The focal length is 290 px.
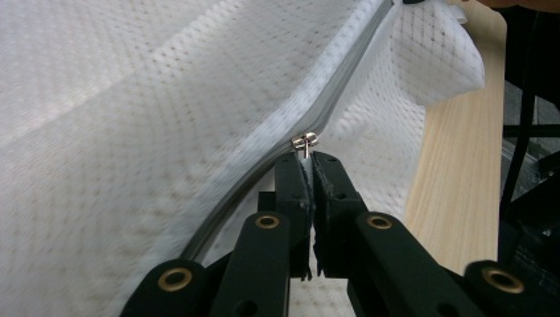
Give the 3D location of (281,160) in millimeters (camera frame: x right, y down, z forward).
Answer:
(1, 1, 96)

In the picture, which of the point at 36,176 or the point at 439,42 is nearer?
the point at 36,176

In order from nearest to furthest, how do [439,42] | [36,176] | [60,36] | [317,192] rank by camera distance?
[317,192] → [36,176] → [60,36] → [439,42]

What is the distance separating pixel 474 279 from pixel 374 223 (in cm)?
2.2

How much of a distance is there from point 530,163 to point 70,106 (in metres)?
1.458

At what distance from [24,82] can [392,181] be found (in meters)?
0.196

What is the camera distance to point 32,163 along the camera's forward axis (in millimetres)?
119

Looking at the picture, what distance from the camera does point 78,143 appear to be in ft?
0.422

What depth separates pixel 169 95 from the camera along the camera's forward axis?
0.147m

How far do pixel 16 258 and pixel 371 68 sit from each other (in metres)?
0.204

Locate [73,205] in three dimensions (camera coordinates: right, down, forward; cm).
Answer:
(-8.5, 2.0, 11.7)

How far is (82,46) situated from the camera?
0.151 m

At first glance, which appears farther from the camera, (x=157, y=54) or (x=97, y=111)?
(x=157, y=54)

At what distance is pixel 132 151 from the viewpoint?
131 millimetres

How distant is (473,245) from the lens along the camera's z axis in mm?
163

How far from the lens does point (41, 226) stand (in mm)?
111

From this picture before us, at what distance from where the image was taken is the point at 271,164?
9.9 cm

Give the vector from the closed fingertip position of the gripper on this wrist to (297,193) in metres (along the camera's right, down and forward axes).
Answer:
(-0.006, 0.003, -0.035)

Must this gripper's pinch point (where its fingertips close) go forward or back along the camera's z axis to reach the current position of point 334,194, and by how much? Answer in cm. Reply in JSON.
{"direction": "back", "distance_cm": 3.6}

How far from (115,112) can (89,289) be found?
0.084 m

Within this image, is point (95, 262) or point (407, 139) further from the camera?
point (407, 139)

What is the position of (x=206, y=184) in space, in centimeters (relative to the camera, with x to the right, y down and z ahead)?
(-2.3, 0.8, 9.1)

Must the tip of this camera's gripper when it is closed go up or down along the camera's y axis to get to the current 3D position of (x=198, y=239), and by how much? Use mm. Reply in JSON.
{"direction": "down", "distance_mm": 20}

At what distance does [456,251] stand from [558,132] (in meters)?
1.250

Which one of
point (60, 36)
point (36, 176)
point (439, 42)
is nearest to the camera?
point (36, 176)

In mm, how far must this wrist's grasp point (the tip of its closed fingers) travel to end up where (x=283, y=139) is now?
22

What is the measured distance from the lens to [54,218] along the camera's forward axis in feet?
0.371
